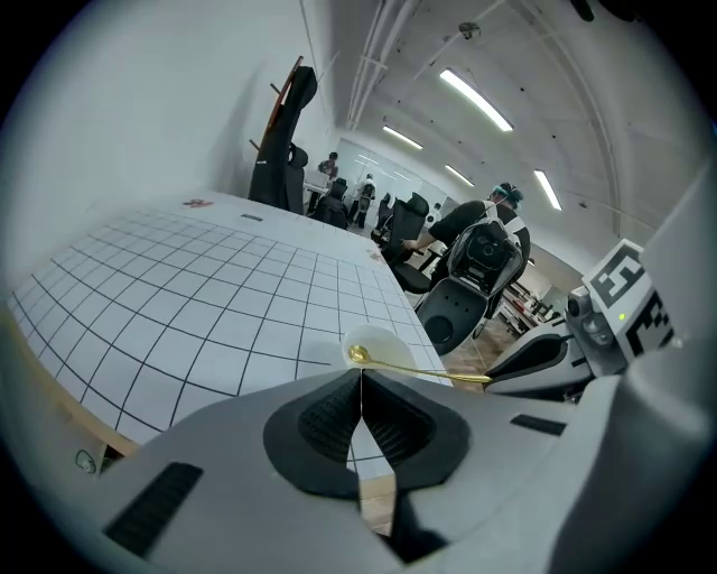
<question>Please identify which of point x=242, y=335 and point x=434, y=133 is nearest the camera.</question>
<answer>point x=242, y=335</answer>
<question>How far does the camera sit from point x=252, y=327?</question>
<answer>9.4 inches</answer>
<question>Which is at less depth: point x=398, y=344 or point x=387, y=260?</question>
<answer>point x=398, y=344</answer>
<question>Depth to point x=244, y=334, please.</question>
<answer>8.8 inches</answer>
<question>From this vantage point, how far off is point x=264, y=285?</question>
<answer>12.9 inches</answer>
